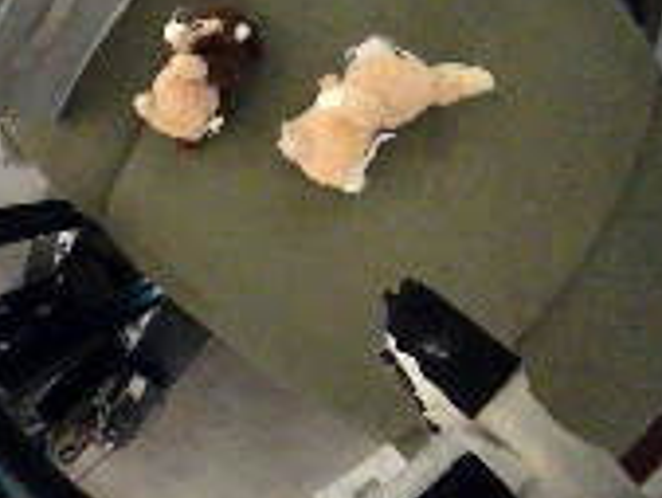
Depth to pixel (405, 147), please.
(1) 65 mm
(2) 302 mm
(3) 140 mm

(2)

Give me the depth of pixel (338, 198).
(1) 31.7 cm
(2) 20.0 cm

(1)

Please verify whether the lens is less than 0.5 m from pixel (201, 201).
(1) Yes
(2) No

(1)

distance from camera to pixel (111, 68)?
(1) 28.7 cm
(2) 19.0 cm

(1)

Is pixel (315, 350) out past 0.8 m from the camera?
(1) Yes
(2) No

(2)

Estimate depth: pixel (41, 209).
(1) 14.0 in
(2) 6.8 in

(1)

